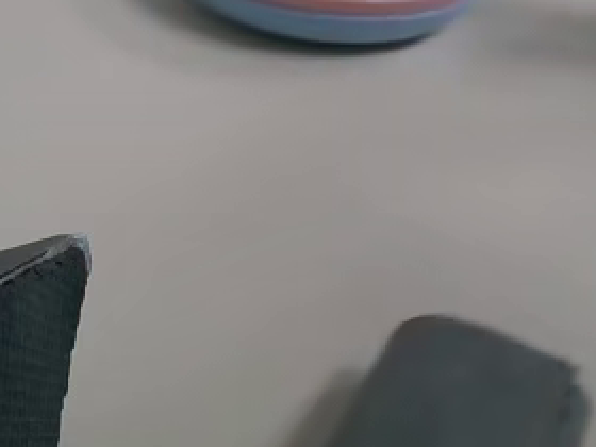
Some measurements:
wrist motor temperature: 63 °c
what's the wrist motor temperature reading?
63 °c
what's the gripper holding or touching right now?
it doesn't look like it's holding or touching anything.
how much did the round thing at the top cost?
can't tell from the photo
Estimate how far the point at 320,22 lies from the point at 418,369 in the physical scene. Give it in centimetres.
22.6 centimetres.
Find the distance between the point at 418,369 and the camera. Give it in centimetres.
24.0 centimetres.
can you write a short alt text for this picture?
a close-up of a pale surface with a rounded blue and pink object at the top and dark gripper fingers at the bottom.
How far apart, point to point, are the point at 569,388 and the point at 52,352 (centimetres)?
17.5 centimetres.
